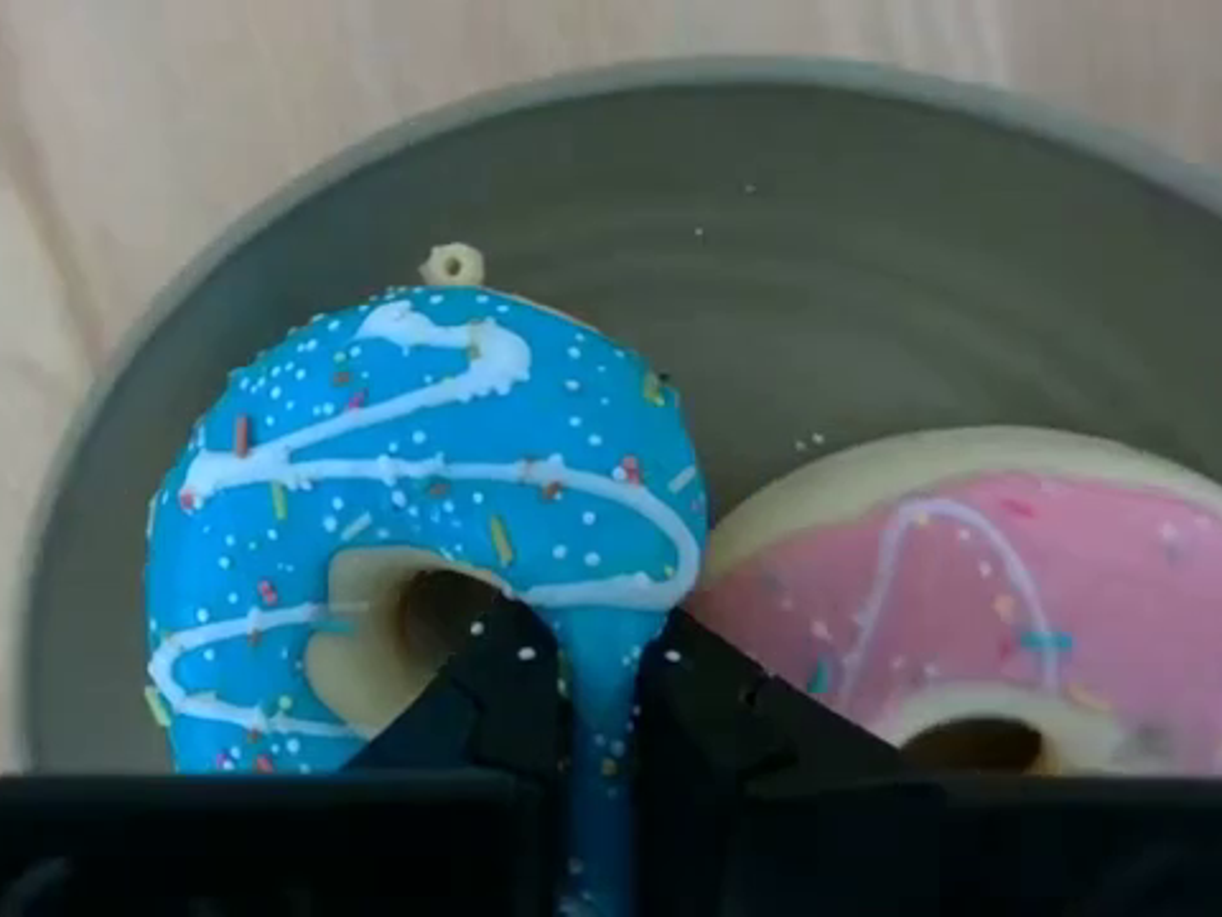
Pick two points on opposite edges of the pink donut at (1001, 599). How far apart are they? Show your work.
Real size ≈ 3.4 cm
Edge pixels: (998, 716), (1003, 428)
Size in the image = √((1003 - 998)² + (716 - 428)²) = 288 px
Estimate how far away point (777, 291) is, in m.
0.11
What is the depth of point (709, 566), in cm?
10.3
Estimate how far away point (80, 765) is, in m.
0.16
